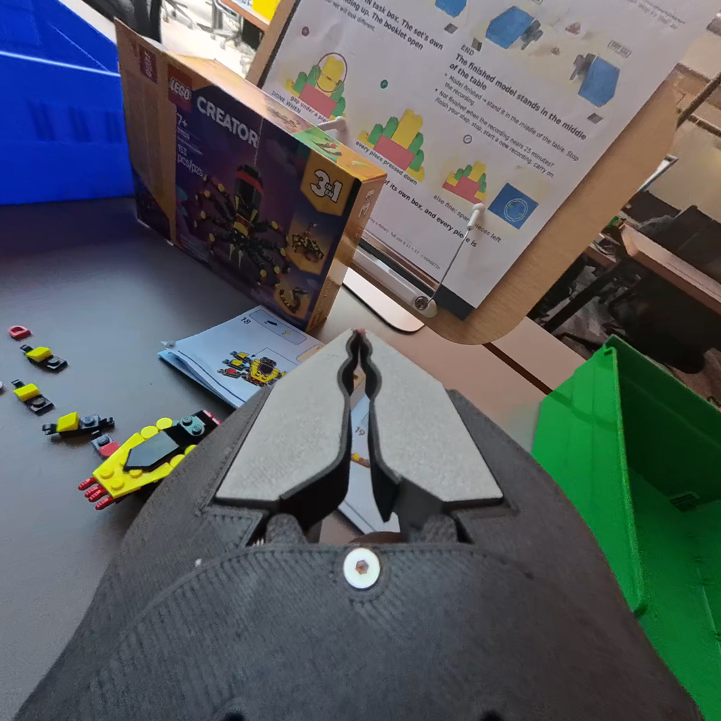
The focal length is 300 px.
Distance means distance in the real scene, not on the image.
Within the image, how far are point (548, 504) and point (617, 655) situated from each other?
0.082 feet

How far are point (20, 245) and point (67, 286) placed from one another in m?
0.05

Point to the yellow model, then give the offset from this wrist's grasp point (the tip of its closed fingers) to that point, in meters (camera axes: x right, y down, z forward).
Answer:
[142,458], offset (-0.107, 0.063, -0.003)

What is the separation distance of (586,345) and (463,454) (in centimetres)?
276.2

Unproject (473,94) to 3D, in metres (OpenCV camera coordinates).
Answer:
(0.091, -0.214, 0.243)

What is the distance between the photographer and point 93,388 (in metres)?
0.18

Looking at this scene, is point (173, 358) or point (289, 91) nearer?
point (173, 358)

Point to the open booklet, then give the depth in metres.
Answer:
(234,361), 0.223 metres

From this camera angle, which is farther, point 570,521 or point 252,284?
point 252,284

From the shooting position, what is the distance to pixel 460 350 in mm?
372

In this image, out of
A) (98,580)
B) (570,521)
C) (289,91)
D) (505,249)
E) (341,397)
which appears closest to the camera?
(570,521)

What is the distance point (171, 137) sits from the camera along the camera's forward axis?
0.22 meters

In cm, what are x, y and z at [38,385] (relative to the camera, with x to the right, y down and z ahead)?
(-18.5, 1.5, 17.4)

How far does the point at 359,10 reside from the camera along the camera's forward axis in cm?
25.3

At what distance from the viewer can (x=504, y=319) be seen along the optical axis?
265mm

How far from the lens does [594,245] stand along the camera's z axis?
1293 mm

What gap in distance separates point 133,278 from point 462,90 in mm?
308

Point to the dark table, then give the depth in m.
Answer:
[97,281], 0.232 m

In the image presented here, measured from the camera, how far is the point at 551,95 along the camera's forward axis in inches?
9.09

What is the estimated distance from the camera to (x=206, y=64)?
0.21m
